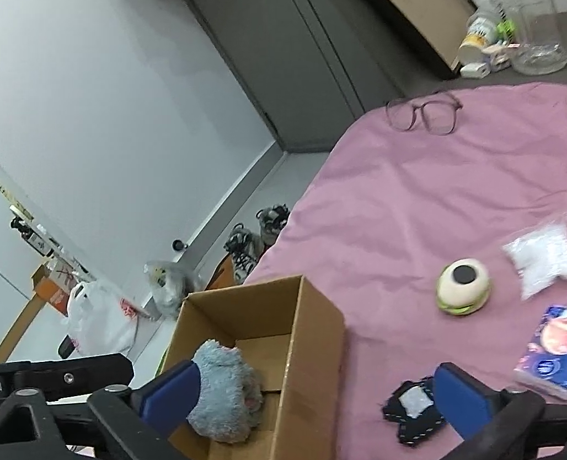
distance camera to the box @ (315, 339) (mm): 357
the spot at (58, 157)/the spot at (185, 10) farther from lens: spot at (185, 10)
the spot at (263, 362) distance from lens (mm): 447
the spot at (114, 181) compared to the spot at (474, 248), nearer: spot at (474, 248)
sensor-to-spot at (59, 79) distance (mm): 1166
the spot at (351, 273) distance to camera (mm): 483
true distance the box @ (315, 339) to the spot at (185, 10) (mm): 1532
